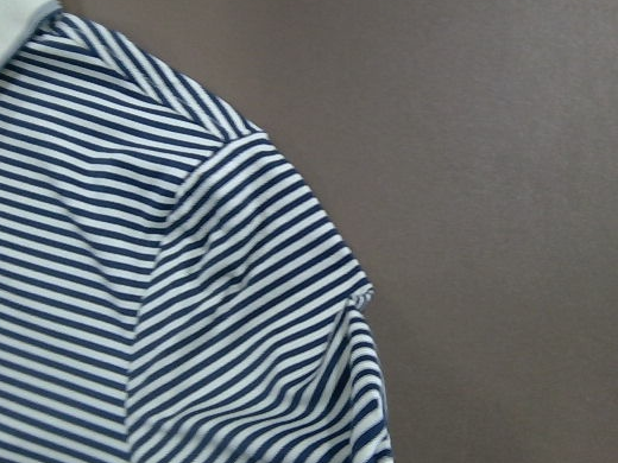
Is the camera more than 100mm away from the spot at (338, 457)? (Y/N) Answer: Y
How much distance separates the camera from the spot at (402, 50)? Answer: 24.4cm.
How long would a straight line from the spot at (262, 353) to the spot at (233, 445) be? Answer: I get 3.7cm.
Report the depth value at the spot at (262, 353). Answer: Roughly 22.3cm.
